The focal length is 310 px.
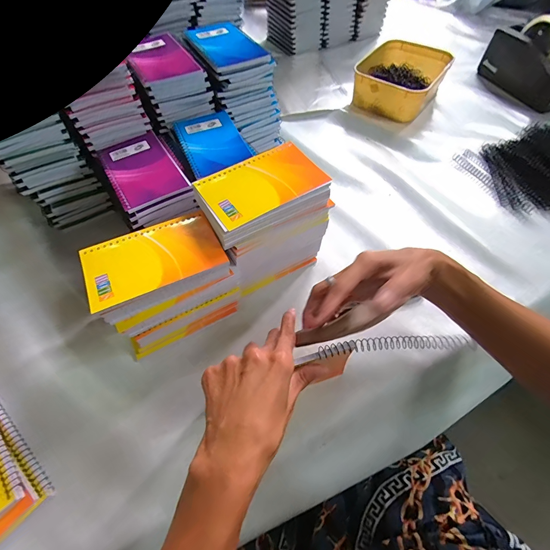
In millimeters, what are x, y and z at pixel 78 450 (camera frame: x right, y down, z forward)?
(-200, 178, 320)

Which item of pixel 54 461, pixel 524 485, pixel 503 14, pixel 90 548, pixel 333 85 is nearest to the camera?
pixel 90 548

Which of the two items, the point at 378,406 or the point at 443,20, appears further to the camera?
the point at 443,20

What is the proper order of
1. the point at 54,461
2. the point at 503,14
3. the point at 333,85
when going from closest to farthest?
the point at 54,461
the point at 333,85
the point at 503,14

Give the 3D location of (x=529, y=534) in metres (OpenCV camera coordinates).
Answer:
(0.844, 0.860, 1.041)

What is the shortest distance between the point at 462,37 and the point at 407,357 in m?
1.005

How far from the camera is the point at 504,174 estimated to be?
54.9cm

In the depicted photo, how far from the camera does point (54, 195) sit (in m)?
0.461

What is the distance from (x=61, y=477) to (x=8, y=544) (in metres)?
0.057

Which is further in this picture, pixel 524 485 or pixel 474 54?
pixel 524 485

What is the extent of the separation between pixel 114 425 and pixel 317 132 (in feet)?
1.945

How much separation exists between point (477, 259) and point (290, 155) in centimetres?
31.0

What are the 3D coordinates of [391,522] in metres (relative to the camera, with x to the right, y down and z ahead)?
(0.147, 0.310, 0.395)

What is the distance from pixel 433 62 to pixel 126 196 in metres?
0.723

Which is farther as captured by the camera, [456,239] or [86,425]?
[456,239]

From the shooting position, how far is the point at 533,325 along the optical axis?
1.019 ft

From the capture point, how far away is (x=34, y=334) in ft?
1.309

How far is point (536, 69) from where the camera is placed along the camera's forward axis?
25.62 inches

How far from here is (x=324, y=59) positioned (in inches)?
32.05

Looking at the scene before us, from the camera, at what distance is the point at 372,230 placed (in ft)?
1.633

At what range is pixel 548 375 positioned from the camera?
0.307m

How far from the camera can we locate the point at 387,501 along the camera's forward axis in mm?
406

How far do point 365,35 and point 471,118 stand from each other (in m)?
0.419
